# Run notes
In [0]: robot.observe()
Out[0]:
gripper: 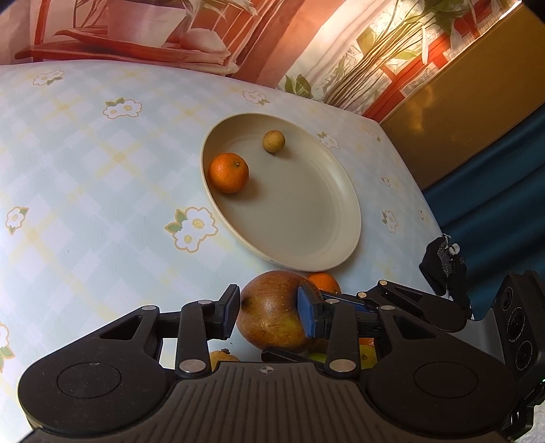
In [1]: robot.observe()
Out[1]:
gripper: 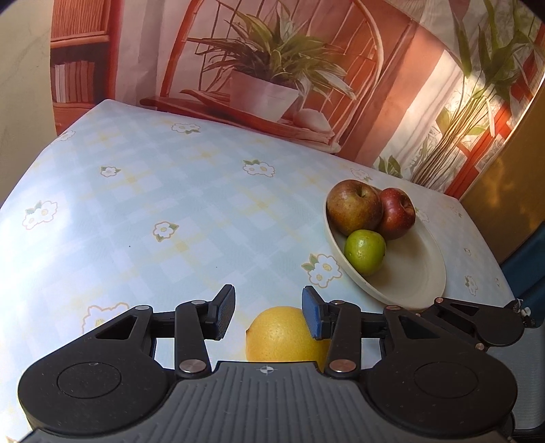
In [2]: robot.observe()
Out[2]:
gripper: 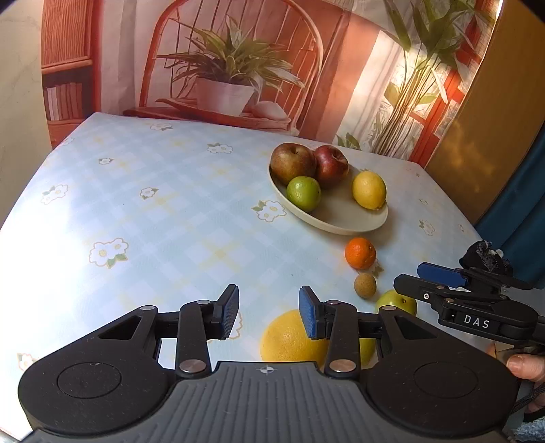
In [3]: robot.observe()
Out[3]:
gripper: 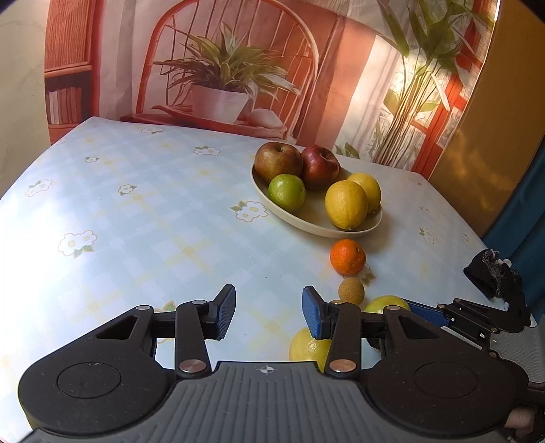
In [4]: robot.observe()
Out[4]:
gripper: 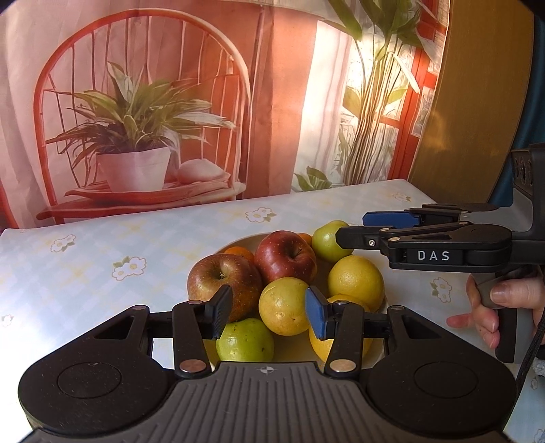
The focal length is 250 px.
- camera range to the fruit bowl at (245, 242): 28.9 cm
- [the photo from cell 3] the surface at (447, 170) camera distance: 69.0 cm
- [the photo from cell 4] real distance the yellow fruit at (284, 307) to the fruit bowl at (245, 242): 12.4 cm
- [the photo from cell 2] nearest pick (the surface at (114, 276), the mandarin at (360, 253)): the surface at (114, 276)
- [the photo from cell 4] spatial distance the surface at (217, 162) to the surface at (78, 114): 27.7 cm
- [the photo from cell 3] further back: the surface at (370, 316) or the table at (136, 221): the table at (136, 221)
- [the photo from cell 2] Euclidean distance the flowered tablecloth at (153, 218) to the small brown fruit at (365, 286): 25.2 cm
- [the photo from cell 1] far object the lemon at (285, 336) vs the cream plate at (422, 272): the cream plate
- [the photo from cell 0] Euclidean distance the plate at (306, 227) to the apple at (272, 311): 14.2 cm
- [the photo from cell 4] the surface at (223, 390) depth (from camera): 5.0 cm
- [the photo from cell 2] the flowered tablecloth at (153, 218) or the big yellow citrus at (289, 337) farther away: the flowered tablecloth
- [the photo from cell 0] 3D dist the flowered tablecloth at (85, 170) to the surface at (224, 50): 36.3 cm
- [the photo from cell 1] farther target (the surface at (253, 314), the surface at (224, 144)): the surface at (224, 144)
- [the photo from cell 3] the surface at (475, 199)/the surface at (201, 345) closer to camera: the surface at (201, 345)
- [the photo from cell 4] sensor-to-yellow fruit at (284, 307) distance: 17.7 cm
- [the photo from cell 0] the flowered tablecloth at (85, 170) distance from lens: 18.0 cm
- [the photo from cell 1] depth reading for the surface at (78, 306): 15.5 cm
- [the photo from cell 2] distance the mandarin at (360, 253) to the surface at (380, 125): 54.5 cm
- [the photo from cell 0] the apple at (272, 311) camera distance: 14.6 cm
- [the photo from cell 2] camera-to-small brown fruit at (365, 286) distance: 26.1 cm
